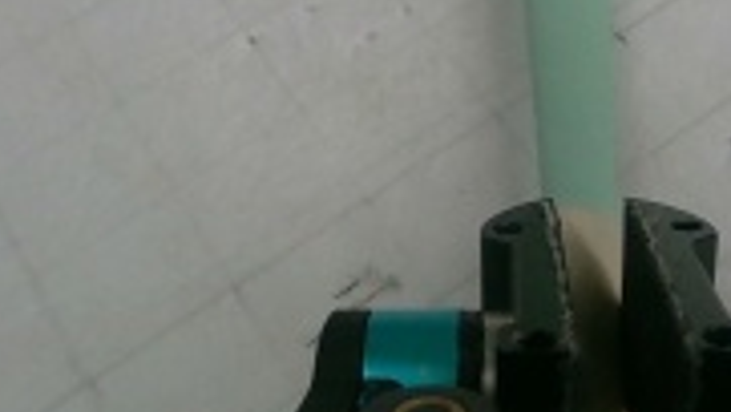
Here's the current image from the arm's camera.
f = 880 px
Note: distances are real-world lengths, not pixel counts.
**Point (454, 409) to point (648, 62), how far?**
approx 8.3 cm

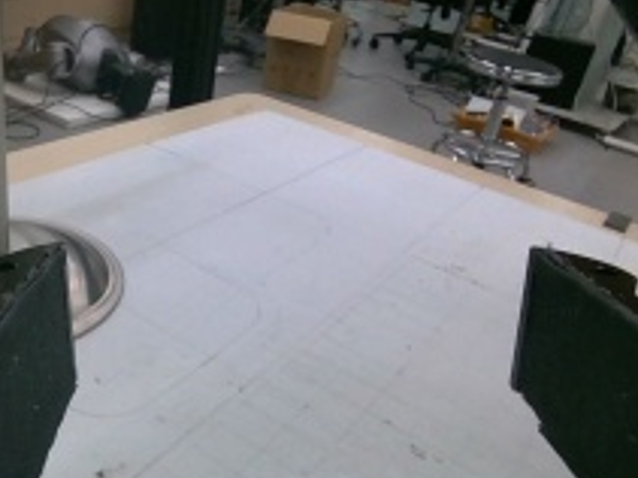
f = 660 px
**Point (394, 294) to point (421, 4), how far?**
approx 394.1 cm

